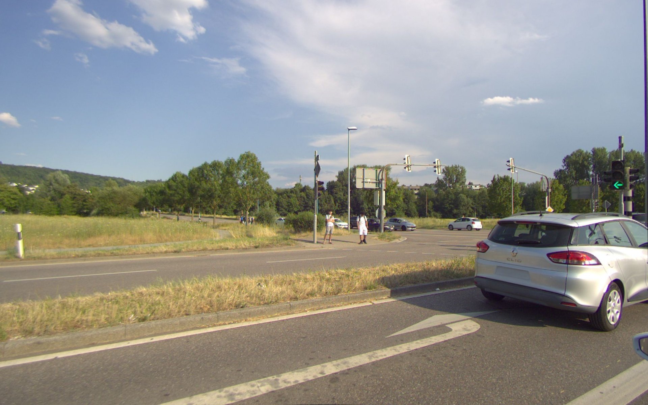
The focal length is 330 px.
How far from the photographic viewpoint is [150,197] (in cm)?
7579

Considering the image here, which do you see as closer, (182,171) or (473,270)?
(473,270)

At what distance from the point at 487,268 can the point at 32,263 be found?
12247 mm

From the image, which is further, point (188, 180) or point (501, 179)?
point (501, 179)

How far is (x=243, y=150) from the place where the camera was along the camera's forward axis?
38488mm

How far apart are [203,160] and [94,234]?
1160 inches

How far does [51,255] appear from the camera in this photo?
10.5 metres

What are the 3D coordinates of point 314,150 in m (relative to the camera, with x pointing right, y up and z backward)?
(-0.64, 2.67, -16.94)

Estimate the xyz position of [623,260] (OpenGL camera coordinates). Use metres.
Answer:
(4.03, -0.73, -4.51)

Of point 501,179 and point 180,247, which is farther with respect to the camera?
point 501,179

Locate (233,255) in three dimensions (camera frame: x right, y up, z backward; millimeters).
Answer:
(-3173, -1666, -11278)

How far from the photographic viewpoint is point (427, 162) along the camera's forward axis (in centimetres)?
2877

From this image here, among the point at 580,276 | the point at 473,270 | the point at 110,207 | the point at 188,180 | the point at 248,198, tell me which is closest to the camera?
the point at 580,276

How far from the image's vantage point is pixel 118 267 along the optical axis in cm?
881

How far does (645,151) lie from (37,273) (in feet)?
72.2

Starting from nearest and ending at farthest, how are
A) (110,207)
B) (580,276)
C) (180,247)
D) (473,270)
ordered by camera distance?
(580,276) < (473,270) < (180,247) < (110,207)

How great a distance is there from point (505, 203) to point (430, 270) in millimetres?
57962

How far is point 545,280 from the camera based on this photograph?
3.91 meters

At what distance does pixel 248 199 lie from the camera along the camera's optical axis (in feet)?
123

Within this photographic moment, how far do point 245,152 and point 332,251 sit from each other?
95.5ft

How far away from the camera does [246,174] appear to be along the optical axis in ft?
128

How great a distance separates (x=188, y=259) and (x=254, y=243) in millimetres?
3764

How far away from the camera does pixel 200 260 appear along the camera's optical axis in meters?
10.2
